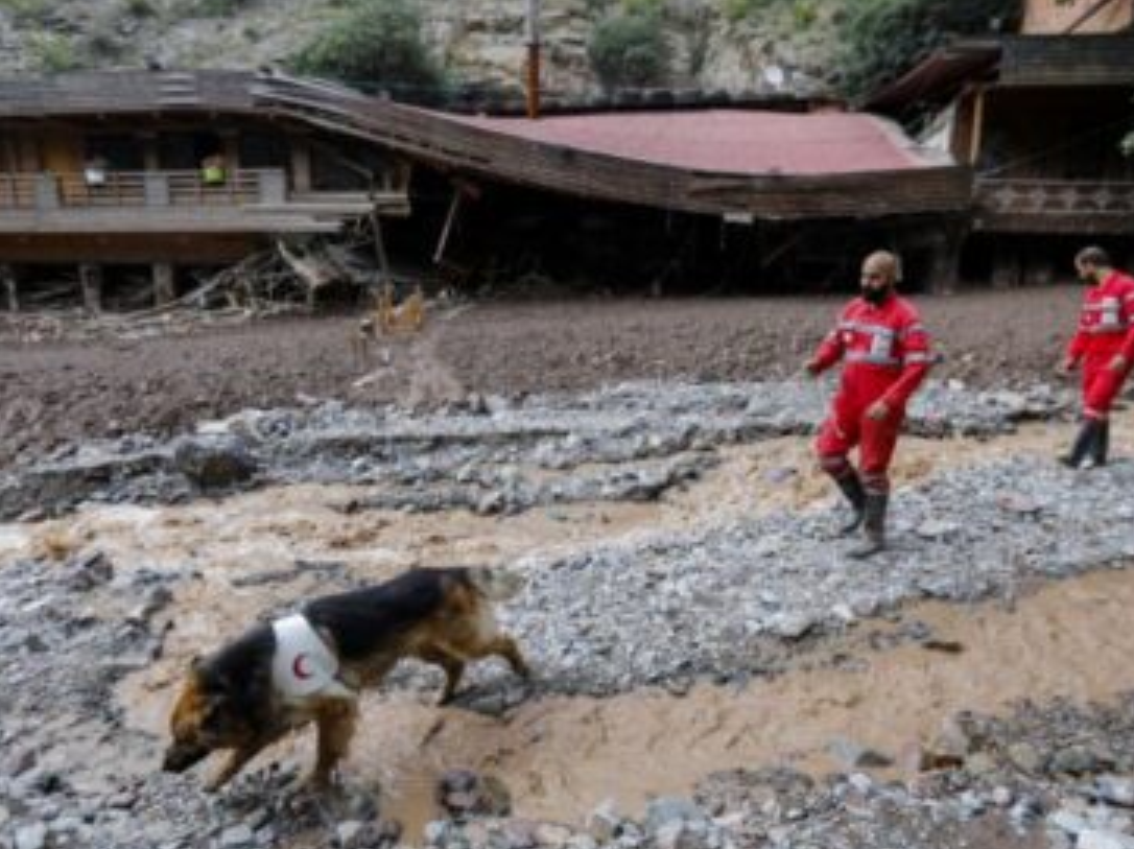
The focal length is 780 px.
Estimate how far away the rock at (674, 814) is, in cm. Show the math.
Opposite edges: (645, 817), (701, 806)
True size ≈ 25.0 cm
Apparent size = √((701 − 645)² + (817 − 806)²) = 57 px
Distance = focal length × true size ÷ apparent size = 780 × 25.0 ÷ 57 = 342.1 cm
